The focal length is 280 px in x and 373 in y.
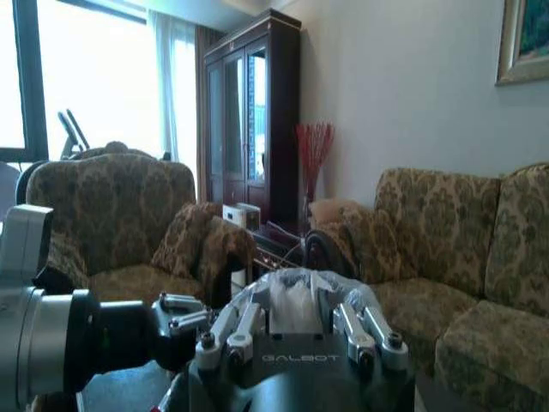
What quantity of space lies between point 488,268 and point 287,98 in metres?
2.152

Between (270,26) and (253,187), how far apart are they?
127.9 cm

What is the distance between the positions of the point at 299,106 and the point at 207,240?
6.214 feet

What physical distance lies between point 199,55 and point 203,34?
0.238m

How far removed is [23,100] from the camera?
2808mm

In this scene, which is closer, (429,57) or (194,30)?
(429,57)

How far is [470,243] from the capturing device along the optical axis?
1.592 meters

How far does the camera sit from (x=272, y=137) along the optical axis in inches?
115.28

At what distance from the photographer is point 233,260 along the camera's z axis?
1.635 m

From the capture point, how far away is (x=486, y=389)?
1.016m

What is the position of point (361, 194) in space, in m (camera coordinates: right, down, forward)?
(0.777, -0.110, 2.539)

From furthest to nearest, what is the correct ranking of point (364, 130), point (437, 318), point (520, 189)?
point (364, 130) > point (520, 189) > point (437, 318)

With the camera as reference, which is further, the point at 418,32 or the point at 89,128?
the point at 89,128

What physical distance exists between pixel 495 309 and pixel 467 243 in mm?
314

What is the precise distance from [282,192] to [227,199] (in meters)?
0.979

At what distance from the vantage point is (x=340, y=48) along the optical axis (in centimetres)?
266.6

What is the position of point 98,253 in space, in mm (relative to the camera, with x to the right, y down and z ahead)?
(-1106, 202, 1723)

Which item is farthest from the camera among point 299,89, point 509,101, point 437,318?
point 299,89

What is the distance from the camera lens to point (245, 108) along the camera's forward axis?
322.5 centimetres

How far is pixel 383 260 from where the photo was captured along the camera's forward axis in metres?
1.657

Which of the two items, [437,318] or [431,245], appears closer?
[437,318]

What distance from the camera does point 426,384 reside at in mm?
839

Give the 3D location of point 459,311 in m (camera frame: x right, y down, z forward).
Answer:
(0.920, 0.379, 1.386)
